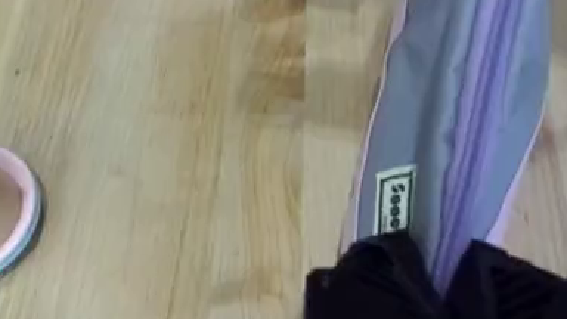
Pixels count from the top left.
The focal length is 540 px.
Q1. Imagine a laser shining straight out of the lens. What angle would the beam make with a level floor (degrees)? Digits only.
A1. 61

